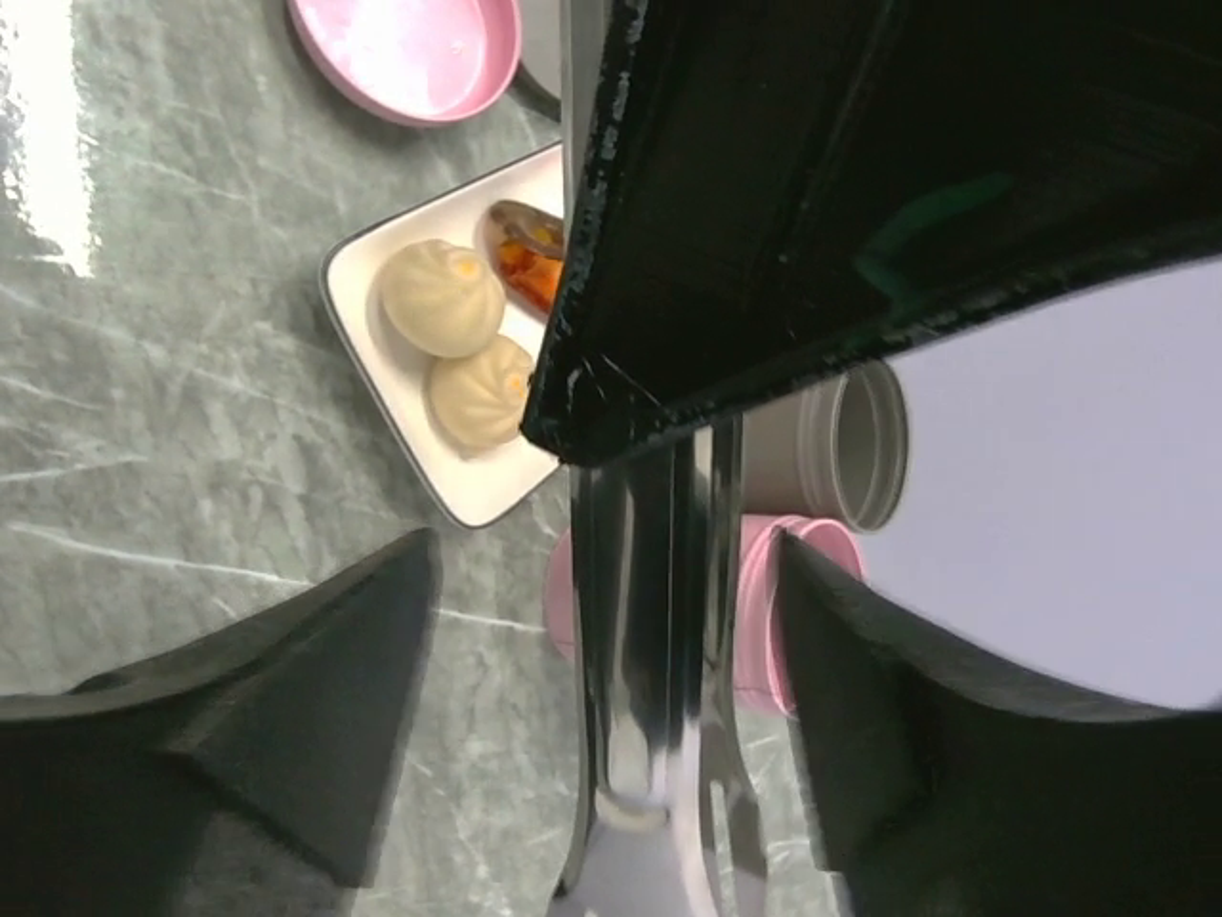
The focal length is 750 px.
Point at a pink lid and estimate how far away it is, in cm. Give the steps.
Pixel: (417, 62)
Edge pixels: (316, 63), (516, 63)
Span in pixels = 516 - 316 = 200 px
Real span ≈ 9.9 cm
Distance from the camera = focal length * real span / span in pixels = 750 * 9.9 / 200 = 37.1 cm
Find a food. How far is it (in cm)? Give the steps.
Pixel: (443, 297)
Edge pixels: (397, 252), (487, 342)
Span in pixels = sqrt((487 - 397)^2 + (342 - 252)^2) = 127 px
Real span ≈ 5.7 cm
Distance from the camera = focal length * real span / span in pixels = 750 * 5.7 / 127 = 33.7 cm
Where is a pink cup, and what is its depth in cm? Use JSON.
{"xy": [760, 682], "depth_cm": 35.4}
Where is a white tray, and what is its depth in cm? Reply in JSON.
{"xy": [478, 488], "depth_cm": 39.5}
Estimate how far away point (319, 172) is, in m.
0.351
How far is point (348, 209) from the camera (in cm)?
36.2
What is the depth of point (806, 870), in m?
0.686
